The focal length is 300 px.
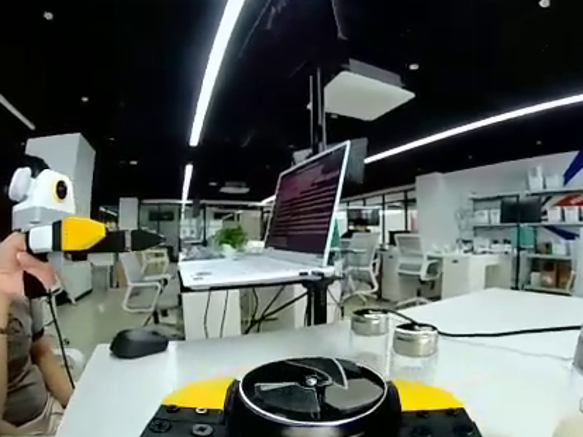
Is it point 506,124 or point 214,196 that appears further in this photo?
point 214,196

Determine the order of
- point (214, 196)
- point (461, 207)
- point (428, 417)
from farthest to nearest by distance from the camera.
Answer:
point (214, 196)
point (461, 207)
point (428, 417)

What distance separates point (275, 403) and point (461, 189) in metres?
5.511

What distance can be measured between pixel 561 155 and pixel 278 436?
5542 millimetres

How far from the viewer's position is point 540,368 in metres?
0.253

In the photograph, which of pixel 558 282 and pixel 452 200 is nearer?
pixel 558 282

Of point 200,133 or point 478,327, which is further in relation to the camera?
point 200,133

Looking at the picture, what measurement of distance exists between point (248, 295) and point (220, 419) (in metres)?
2.457

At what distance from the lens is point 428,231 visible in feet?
16.473

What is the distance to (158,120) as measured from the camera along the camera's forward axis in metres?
3.912

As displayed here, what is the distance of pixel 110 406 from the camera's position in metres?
0.223

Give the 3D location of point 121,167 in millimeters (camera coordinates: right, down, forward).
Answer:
(-3218, -1038, 4913)

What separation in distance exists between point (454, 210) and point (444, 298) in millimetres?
2357

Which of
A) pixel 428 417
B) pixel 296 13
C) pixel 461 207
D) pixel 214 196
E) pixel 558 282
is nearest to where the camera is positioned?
pixel 428 417

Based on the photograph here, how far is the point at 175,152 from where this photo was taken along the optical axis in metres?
5.148

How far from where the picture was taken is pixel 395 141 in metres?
4.394

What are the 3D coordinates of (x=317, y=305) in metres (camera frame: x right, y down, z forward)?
(0.062, 0.209, 0.693)

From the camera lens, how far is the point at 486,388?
246mm

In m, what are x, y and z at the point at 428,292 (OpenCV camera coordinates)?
(1.747, 0.922, 3.404)

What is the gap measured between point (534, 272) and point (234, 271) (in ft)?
16.218

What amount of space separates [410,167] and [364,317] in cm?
554.7

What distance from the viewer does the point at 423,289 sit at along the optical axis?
3.473 metres

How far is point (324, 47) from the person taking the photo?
0.450m
